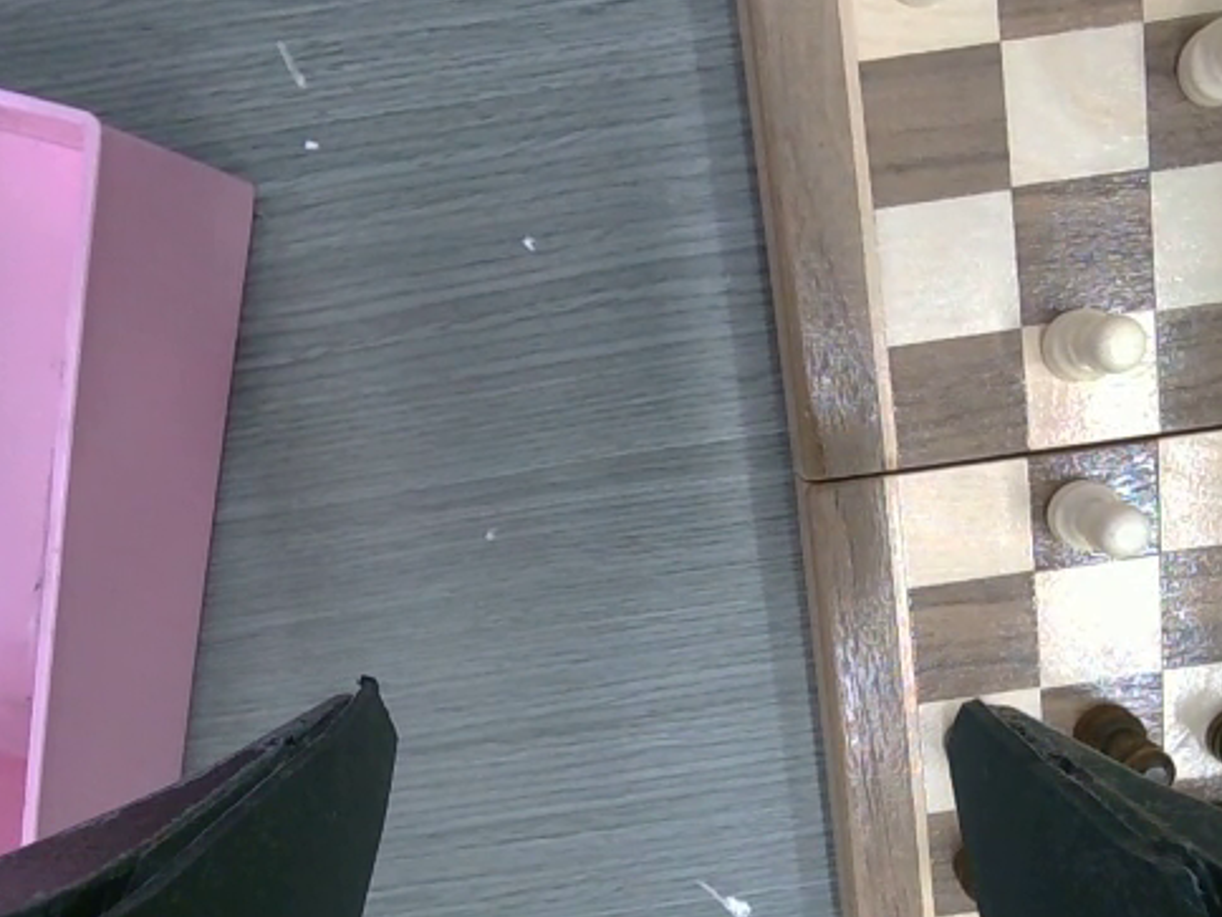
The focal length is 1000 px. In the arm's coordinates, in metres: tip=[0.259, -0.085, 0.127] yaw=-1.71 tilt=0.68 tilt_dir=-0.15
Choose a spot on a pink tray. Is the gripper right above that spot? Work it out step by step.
Pink tray: at (36, 317)
Where the gripper would land: (676, 585)
Gap right in the image ≈ -0.156 m
Gap up in the image ≈ 0.068 m
Image right, in the arm's axes = (cos(yaw), sin(yaw)) = (cos(-1.71), sin(-1.71)) = (-0.139, -0.990)
Image up, in the arm's axes = (-sin(yaw), cos(yaw)) = (0.990, -0.139)
Move = gap right × image right + gap up × image up = -0.156 × (-0.139, -0.990) + 0.068 × (0.990, -0.139) = (0.089, 0.145) m
Goal = tip + move = (0.259, -0.085) + (0.089, 0.145) = (0.348, 0.060) m
Distance to move = √(0.089² + 0.145²) = 0.170 m
Lined up (within 0.02 m)? 0.170 ≥ 0.02, so no
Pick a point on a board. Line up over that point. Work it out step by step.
Board: at (990, 160)
Where the gripper would land: (676, 585)
Gap right in the image ≈ 0.068 m
Gap up in the image ≈ 0.099 m
Image right, in the arm's axes = (cos(yaw), sin(yaw)) = (cos(-1.71), sin(-1.71)) = (-0.139, -0.990)
Image up, in the arm's axes = (-sin(yaw), cos(yaw)) = (0.990, -0.139)
Move = gap right × image right + gap up × image up = 0.068 × (-0.139, -0.990) + 0.099 × (0.990, -0.139) = (0.089, -0.081) m
Goal = tip + move = (0.259, -0.085) + (0.089, -0.081) = (0.348, -0.166) m
Distance to move = √(0.089² + (-0.081)²) = 0.120 m
Lined up before moving (within 0.02 m)? 0.120 ≥ 0.02, so no
